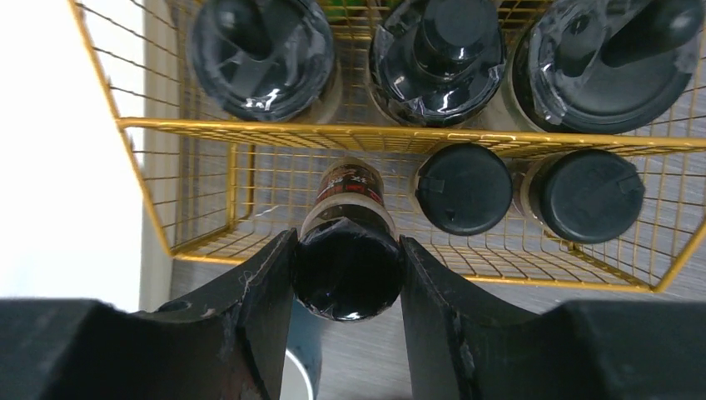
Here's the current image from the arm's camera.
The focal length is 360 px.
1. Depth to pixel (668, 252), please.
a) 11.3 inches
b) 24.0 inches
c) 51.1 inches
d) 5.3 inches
a
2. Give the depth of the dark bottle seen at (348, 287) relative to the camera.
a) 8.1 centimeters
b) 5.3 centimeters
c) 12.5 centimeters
c
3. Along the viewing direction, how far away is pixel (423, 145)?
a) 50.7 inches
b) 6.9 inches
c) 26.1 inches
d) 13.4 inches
b
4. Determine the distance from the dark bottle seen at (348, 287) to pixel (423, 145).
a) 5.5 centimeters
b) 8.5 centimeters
b
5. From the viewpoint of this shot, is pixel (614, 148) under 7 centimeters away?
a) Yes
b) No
b
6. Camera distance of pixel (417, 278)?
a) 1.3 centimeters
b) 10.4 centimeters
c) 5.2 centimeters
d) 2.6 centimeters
b
